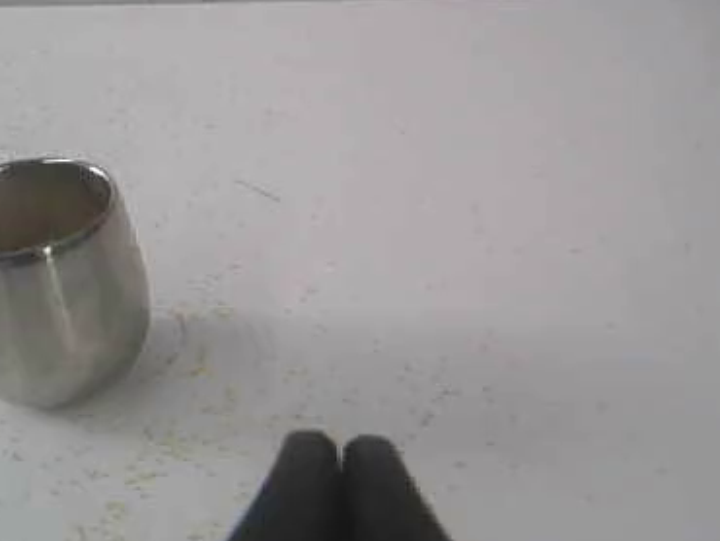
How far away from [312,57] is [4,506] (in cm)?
37.4

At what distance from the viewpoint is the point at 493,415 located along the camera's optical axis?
0.351 metres

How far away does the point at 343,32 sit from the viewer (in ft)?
2.128

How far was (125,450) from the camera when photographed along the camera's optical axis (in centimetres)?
34.4

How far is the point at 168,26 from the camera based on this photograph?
2.206ft

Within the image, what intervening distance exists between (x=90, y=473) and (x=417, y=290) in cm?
15.4

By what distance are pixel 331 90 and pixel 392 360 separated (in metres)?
0.249

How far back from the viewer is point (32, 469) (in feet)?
1.110

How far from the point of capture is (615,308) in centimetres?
39.7

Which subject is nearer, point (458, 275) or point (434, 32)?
point (458, 275)

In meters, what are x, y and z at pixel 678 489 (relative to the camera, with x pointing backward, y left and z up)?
(-0.321, -0.105, -0.072)

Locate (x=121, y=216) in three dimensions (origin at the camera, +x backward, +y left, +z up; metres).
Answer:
(-0.355, 0.089, 0.020)

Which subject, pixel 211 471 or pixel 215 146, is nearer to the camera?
pixel 211 471

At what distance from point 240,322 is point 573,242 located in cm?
15.5

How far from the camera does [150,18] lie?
68.8 cm

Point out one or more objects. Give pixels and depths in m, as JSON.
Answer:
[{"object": "small rounded steel cup", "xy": [41, 281], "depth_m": 0.323}]

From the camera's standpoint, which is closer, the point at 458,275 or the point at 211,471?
the point at 211,471

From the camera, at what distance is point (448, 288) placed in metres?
0.411
